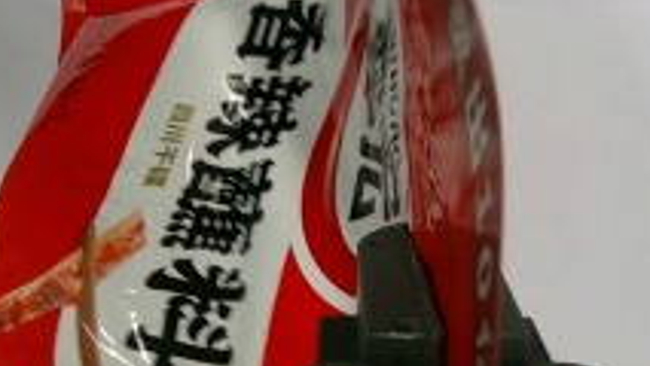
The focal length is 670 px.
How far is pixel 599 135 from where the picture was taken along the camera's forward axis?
212 mm

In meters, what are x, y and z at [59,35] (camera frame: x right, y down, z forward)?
(-0.093, -0.052, 0.244)

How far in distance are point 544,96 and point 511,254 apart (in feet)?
0.19

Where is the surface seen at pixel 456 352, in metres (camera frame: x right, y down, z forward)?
(0.016, 0.020, 0.076)

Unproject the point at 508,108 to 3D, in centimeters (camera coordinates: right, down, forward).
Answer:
(6.1, -2.5, 22.0)

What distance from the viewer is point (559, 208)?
7.96 inches

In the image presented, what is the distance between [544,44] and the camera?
23.0 centimetres

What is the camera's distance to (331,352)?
0.09 metres

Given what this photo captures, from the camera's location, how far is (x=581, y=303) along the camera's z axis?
188 millimetres

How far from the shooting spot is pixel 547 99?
0.722ft

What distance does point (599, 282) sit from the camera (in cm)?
19.0

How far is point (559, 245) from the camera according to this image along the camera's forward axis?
0.20 meters

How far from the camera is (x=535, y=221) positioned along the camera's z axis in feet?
0.66
